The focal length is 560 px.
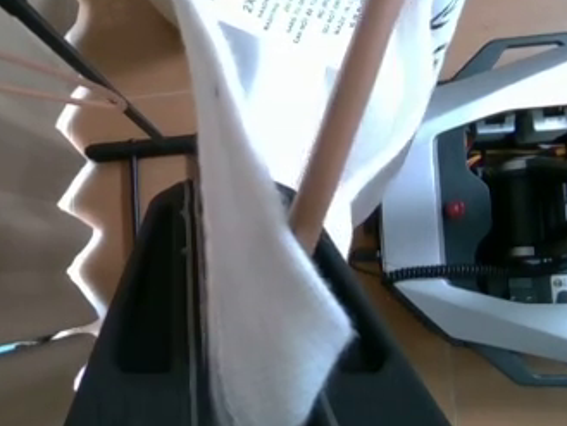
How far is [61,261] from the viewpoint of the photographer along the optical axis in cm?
119.7

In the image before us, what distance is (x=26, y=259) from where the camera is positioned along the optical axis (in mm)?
1041

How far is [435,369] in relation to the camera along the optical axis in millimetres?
1289

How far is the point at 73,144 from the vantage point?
1301 mm

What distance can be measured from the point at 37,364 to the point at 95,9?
887mm

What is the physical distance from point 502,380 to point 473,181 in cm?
45.8

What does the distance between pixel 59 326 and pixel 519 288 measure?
87.9 cm

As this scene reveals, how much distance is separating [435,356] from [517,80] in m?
0.598

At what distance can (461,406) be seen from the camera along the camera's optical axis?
4.214ft

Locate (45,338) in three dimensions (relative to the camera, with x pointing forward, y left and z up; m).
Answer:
(1.015, 0.457, -0.243)

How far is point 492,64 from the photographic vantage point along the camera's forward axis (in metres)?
1.081

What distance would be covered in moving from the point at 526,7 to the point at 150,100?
2.772 feet

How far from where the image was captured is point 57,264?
3.879 feet

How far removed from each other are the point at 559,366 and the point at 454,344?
0.186m

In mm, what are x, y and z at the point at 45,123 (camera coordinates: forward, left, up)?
(1144, 509, 194)

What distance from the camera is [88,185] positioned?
131.0 centimetres

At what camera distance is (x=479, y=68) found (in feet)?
3.562

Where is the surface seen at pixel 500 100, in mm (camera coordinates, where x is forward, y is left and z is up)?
(1066, -372, 195)
